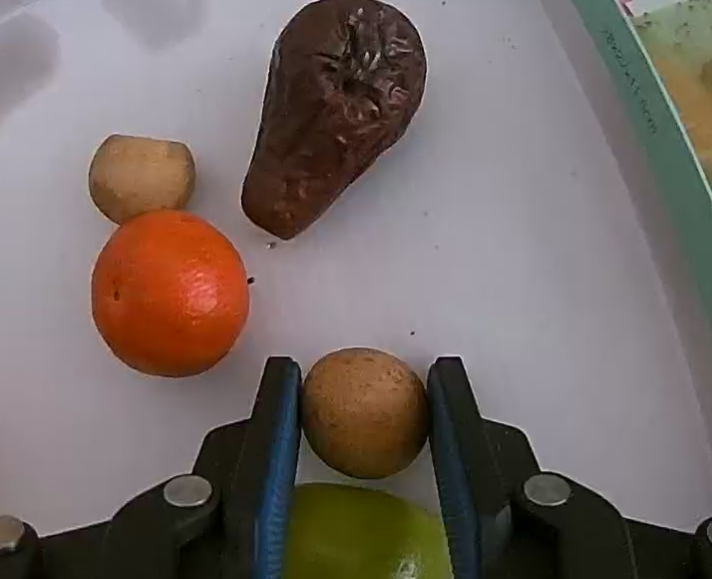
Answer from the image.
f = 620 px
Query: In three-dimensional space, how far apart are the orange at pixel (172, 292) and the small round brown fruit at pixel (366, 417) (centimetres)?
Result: From the orange at pixel (172, 292) to the small round brown fruit at pixel (366, 417) it is 4.4 cm.
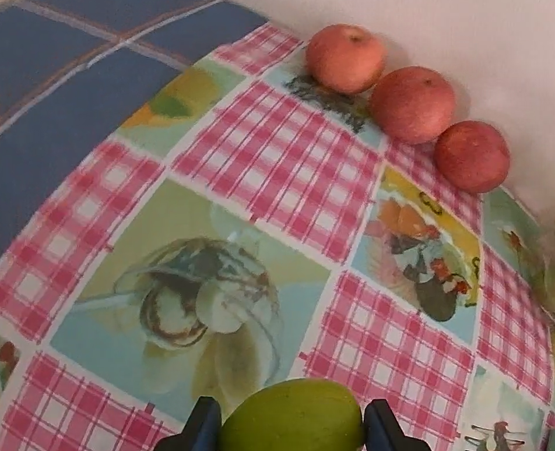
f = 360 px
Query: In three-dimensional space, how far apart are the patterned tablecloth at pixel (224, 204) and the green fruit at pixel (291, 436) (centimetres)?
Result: From the patterned tablecloth at pixel (224, 204) to the green fruit at pixel (291, 436) it is 14.2 cm.
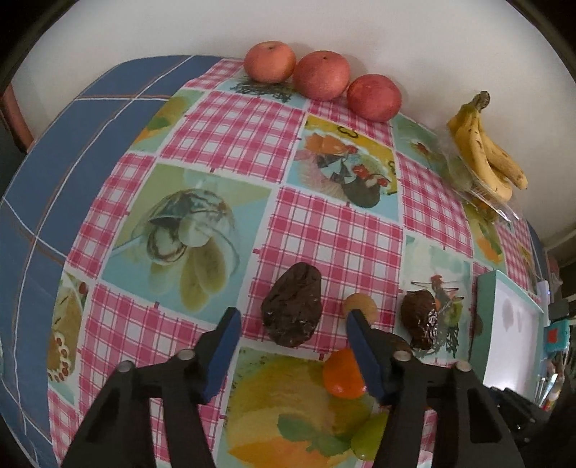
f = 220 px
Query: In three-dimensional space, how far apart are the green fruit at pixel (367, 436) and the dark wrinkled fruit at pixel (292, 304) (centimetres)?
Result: From the green fruit at pixel (367, 436) to the dark wrinkled fruit at pixel (292, 304) it is 11.2 cm.
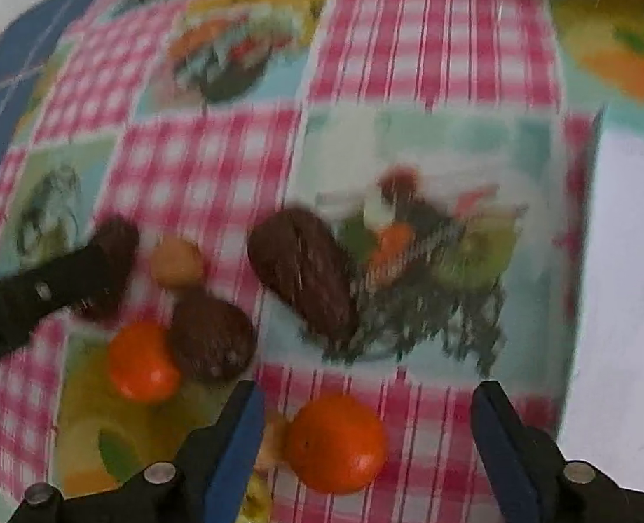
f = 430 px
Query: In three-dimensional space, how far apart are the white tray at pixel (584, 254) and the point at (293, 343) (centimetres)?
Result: From the white tray at pixel (584, 254) to the point at (293, 343) it is 11.5 cm.
